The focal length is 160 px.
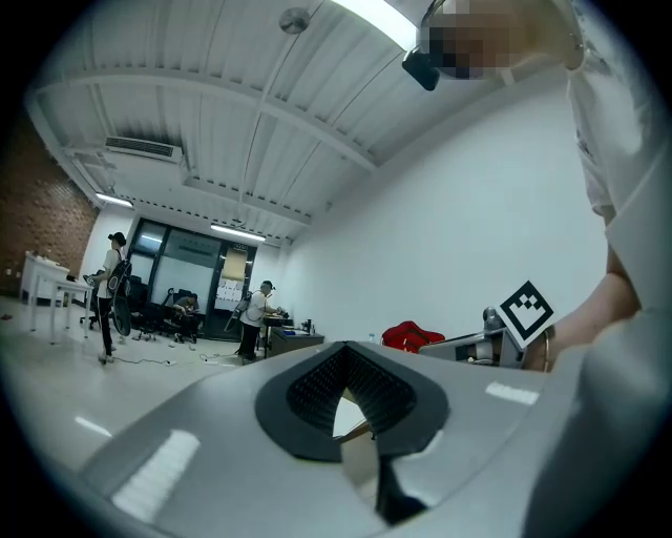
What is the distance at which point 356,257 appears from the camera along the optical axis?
5.578ft

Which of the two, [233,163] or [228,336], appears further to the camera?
[228,336]

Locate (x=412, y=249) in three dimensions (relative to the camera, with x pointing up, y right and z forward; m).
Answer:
(0.141, 0.565, 1.163)

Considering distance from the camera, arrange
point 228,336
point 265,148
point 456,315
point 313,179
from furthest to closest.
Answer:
point 228,336
point 313,179
point 265,148
point 456,315

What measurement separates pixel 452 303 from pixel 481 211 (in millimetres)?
612

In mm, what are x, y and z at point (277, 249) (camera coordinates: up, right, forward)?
(500, -1695, 4185)

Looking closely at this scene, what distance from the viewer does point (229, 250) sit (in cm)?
365.2

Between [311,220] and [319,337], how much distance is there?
7.387 feet

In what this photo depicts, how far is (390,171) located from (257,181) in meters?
2.00

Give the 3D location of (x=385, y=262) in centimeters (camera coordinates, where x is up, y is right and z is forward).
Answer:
(4.8, 40.9, 135.8)

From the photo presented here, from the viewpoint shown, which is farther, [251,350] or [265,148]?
[251,350]

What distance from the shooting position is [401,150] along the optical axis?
4.783ft

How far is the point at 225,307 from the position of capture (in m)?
3.32

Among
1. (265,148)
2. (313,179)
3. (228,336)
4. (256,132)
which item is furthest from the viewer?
(228,336)

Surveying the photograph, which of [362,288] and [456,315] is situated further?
[362,288]

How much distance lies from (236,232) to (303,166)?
2.02 meters

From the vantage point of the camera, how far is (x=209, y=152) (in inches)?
61.14

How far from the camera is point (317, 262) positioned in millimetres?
2434

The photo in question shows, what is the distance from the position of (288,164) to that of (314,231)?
1.22 meters

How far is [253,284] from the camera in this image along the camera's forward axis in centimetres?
363.9

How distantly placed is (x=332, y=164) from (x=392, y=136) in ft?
2.78

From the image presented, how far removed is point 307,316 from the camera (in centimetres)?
231.4

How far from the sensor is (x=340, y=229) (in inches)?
82.34
